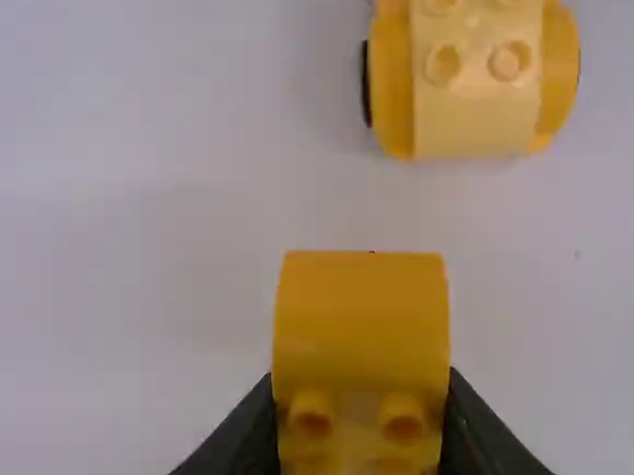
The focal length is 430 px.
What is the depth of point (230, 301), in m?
0.17
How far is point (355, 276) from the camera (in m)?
0.08
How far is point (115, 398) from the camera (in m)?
0.18
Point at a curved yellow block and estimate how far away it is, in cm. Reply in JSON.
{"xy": [361, 355], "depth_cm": 7.4}
